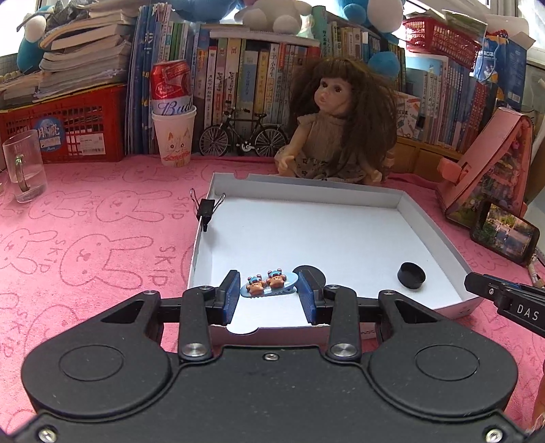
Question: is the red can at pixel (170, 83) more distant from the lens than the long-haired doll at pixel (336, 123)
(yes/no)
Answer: no

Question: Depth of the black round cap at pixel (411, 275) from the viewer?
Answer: 24.7 cm

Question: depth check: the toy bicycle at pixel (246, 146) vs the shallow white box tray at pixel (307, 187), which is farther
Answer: the toy bicycle

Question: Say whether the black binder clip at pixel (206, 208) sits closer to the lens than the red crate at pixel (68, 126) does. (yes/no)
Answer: yes

